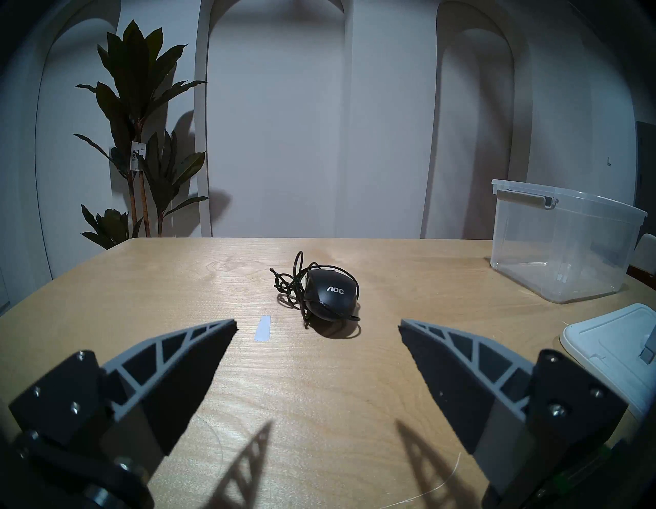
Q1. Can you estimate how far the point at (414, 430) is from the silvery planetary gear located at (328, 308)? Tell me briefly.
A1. I can't tell, because I don't see any silvery planetary gear.

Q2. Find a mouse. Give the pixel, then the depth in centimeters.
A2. (330, 294), 23.8 cm

